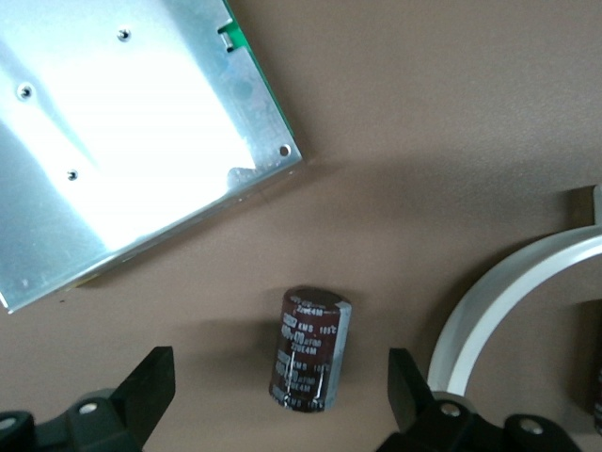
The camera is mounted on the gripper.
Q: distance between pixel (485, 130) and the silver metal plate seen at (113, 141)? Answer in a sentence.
Measured in 3D, the distance from pixel (485, 130) to the silver metal plate seen at (113, 141) is 15 centimetres.

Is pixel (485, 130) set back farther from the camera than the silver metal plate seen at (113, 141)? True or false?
true

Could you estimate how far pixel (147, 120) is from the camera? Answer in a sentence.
Along the camera's viewing axis, pixel (147, 120) is 13 centimetres out.

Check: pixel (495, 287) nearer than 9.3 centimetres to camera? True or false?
false

